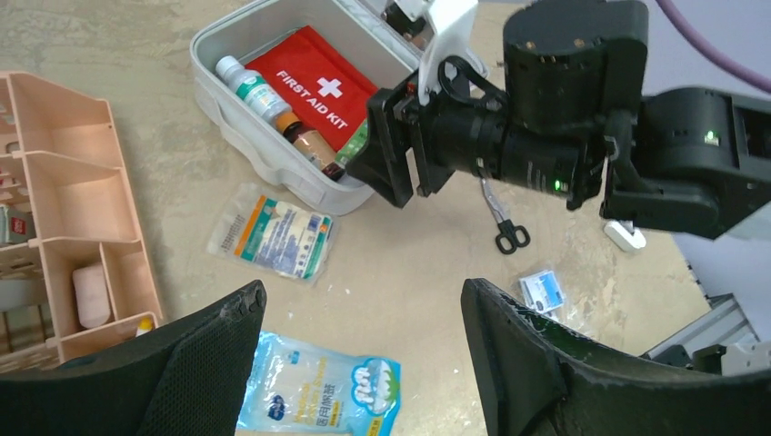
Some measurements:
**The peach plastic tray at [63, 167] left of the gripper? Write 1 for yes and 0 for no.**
1

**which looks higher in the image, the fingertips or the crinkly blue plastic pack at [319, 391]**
the fingertips

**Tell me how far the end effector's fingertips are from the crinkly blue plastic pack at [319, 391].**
0.301m

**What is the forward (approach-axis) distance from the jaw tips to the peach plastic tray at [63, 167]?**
0.193m

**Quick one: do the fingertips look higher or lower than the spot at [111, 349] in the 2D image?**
higher

